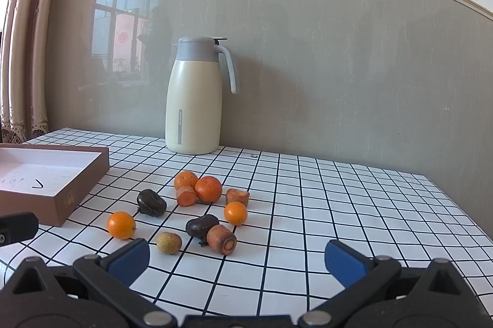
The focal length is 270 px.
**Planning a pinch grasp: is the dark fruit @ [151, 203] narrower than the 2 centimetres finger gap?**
No

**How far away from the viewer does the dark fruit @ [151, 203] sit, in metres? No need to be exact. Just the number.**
0.35

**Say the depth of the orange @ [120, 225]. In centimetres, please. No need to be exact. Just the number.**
30

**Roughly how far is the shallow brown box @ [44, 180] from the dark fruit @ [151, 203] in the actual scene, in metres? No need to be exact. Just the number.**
0.25

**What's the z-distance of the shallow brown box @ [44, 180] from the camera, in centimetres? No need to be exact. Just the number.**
41

